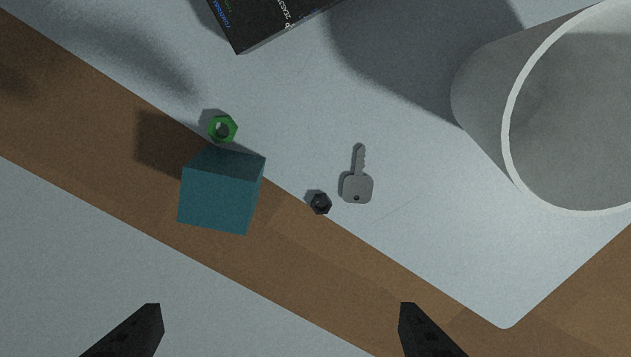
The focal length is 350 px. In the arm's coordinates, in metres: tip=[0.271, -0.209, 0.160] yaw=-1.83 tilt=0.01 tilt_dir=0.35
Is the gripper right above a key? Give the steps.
Key: at (358, 181)
Spot straight below the gripper: (296, 185)
Gap right in the picture ≈ 0.042 m
Gap up in the picture ≈ 0.005 m
Picture right, in the arm's axes = (cos(yaw), sin(yaw)) = (cos(-1.83), sin(-1.83)) = (-0.256, -0.967)
Picture up, in the arm's axes = (-sin(yaw), cos(yaw)) = (0.967, -0.256)
Move = gap right × picture right + gap up × picture up = 0.042 × (-0.256, -0.967) + 0.005 × (0.967, -0.256) = (-0.006, -0.042) m
Goal = tip + move = (0.271, -0.209) + (-0.006, -0.042) = (0.265, -0.251) m
Length of the move = √((-0.006)² + (-0.042)²) = 0.042 m
Lined up (within 0.02 m)? 0.042 ≥ 0.02, so no
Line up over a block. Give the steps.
Block: at (220, 190)
Spot straight below the gripper: (296, 185)
Gap right in the picture ≈ -0.039 m
Gap up in the picture ≈ 0.015 m
Picture right, in the arm's axes = (cos(yaw), sin(yaw)) = (cos(-1.83), sin(-1.83)) = (-0.256, -0.967)
Picture up, in the arm's axes = (-sin(yaw), cos(yaw)) = (0.967, -0.256)
Move = gap right × picture right + gap up × picture up = -0.039 × (-0.256, -0.967) + 0.015 × (0.967, -0.256) = (0.024, 0.034) m
Goal = tip + move = (0.271, -0.209) + (0.024, 0.034) = (0.295, -0.175) m
Length of the move = √(0.024² + 0.034²) = 0.042 m
Lined up before the move (within 0.02 m)? 0.042 ≥ 0.02, so no
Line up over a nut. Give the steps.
Nut: at (323, 209)
Spot straight below the gripper: (296, 185)
Gap right in the picture ≈ 0.019 m
Gap up in the picture ≈ -0.016 m
Picture right, in the arm's axes = (cos(yaw), sin(yaw)) = (cos(-1.83), sin(-1.83)) = (-0.256, -0.967)
Picture up, in the arm's axes = (-sin(yaw), cos(yaw)) = (0.967, -0.256)
Move = gap right × picture right + gap up × picture up = 0.019 × (-0.256, -0.967) + (-0.016) × (0.967, -0.256) = (-0.020, -0.014) m
Goal = tip + move = (0.271, -0.209) + (-0.020, -0.014) = (0.251, -0.223) m
Length of the move = √((-0.020)² + (-0.014)²) = 0.024 m
Lined up before the move (within 0.02 m)? 0.024 ≥ 0.02, so no
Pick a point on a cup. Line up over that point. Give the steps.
Cup: at (556, 108)
Spot straight below the gripper: (296, 185)
Gap right in the picture ≈ 0.155 m
Gap up in the picture ≈ 0.056 m
Picture right, in the arm's axes = (cos(yaw), sin(yaw)) = (cos(-1.83), sin(-1.83)) = (-0.256, -0.967)
Picture up, in the arm's axes = (-sin(yaw), cos(yaw)) = (0.967, -0.256)
Move = gap right × picture right + gap up × picture up = 0.155 × (-0.256, -0.967) + 0.056 × (0.967, -0.256) = (0.014, -0.164) m
Goal = tip + move = (0.271, -0.209) + (0.014, -0.164) = (0.285, -0.373) m
Length of the move = √(0.014² + (-0.164)²) = 0.165 m
Lined up before the move (within 0.02 m)? 0.165 ≥ 0.02, so no
